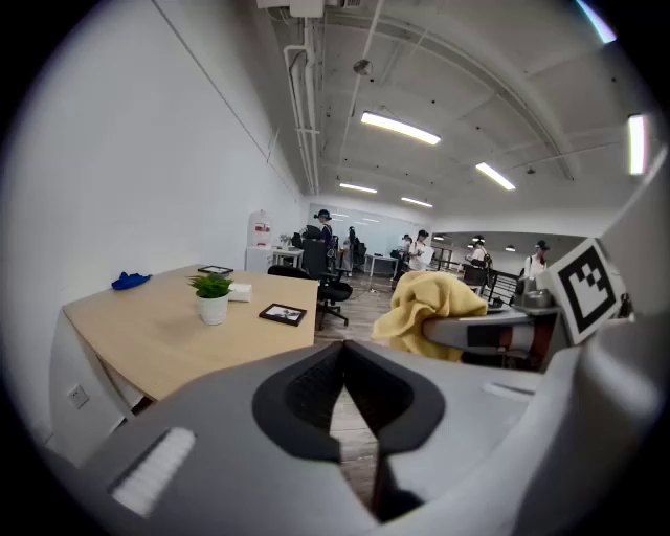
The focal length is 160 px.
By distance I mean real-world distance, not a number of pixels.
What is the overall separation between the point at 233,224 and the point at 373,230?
14.706 ft

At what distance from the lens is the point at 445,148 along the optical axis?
251.9cm

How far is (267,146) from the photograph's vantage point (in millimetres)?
1922

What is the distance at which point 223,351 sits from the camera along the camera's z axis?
0.32 meters

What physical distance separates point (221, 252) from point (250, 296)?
1142mm

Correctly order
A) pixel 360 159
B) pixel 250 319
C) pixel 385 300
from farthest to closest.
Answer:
pixel 360 159 > pixel 385 300 > pixel 250 319

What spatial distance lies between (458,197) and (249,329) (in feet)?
21.55

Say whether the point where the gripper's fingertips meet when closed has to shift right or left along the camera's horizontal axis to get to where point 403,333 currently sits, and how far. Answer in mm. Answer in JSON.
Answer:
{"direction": "right", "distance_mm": 62}

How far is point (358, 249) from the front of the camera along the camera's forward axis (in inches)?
194.90

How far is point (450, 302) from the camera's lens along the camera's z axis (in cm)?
13.3

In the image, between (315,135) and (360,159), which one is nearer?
(315,135)

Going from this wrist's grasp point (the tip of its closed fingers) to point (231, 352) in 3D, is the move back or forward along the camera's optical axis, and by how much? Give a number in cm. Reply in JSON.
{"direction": "forward", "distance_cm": 21.3}

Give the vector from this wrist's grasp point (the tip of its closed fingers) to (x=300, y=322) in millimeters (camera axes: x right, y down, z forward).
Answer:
(-131, 144, 424)

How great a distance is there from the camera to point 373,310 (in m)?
2.67

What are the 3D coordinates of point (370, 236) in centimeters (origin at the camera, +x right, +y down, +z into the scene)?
(117.3, -106.7, 526.3)

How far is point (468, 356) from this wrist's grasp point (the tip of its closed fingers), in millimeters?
132

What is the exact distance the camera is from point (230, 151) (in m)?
1.19

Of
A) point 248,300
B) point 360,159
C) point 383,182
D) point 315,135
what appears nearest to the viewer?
point 248,300

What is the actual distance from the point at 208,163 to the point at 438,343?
1.70 m

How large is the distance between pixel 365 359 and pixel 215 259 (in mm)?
1715

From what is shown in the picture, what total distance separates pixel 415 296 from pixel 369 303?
2.99 metres

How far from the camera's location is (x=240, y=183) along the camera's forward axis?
1.52 meters

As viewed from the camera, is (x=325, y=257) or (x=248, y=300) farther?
(x=325, y=257)

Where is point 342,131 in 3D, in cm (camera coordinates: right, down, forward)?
(16.1, -305.4, 289.8)

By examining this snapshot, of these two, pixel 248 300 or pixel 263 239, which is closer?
pixel 248 300

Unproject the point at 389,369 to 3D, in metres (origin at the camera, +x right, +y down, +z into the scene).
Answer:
(0.026, 0.049, 0.066)

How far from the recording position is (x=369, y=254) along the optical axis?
4.99m
